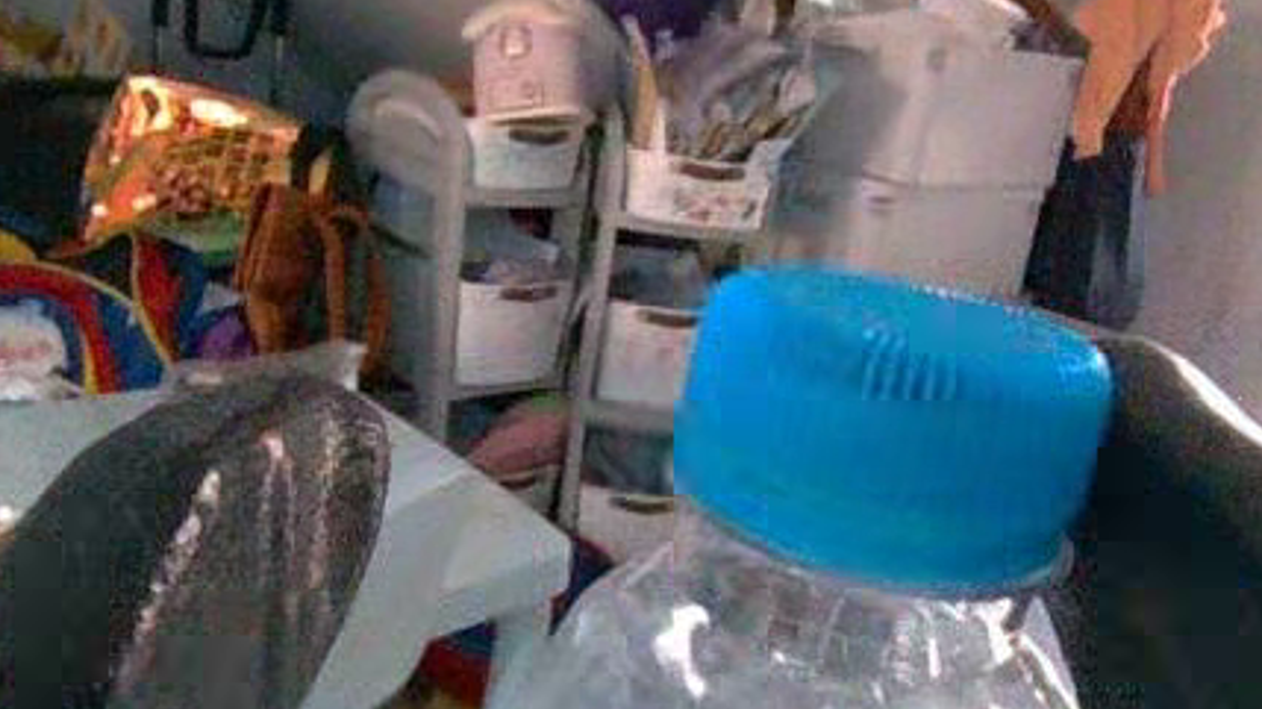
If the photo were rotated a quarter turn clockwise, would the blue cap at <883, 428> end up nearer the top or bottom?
Bottom.

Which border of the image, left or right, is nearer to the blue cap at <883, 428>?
Right.

